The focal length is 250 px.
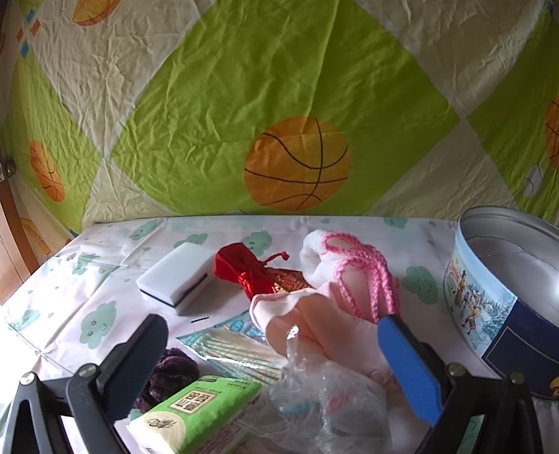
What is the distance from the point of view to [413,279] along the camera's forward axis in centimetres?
24.8

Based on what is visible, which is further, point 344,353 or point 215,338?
point 215,338

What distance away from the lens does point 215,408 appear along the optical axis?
0.10 m

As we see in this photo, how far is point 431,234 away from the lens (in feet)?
1.06

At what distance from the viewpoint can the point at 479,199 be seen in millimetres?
342

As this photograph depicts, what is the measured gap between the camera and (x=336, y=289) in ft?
0.51

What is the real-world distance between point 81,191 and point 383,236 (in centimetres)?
56.3

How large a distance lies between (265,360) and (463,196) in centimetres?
41.2

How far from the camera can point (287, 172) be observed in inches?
13.65

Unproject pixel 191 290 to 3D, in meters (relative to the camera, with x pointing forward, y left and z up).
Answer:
(0.235, 0.088, -0.063)

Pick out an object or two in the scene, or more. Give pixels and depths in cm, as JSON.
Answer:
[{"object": "purple scrunchie", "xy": [169, 371], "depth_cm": 13.4}, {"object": "red drawstring pouch", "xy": [244, 270], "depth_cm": 21.1}, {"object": "white sponge block", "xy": [176, 278], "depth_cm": 23.3}, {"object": "green tissue pack", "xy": [200, 420], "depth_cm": 8.7}]

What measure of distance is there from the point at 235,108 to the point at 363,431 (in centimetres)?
34.6

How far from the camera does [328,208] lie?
0.39 meters

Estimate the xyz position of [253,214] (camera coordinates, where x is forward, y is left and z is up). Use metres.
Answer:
(0.403, 0.041, 0.021)

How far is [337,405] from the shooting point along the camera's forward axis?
9.5cm

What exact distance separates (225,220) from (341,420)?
1.138 feet

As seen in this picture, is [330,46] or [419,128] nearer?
[330,46]

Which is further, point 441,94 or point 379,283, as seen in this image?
point 441,94
